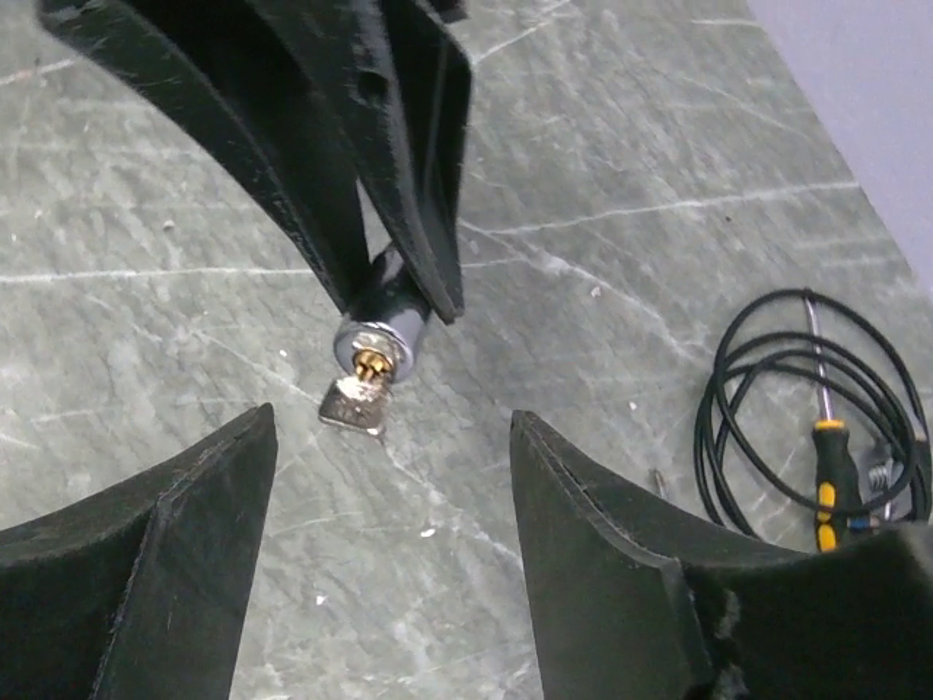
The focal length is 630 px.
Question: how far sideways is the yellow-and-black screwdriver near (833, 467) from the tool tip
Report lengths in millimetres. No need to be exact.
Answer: right: 276 millimetres

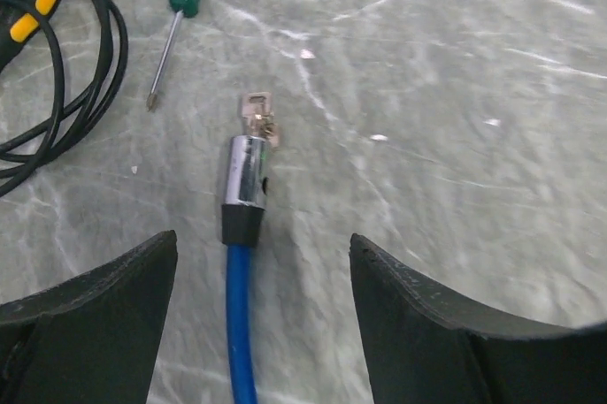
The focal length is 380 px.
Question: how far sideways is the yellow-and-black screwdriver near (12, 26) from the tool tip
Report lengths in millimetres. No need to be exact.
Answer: left: 182 millimetres

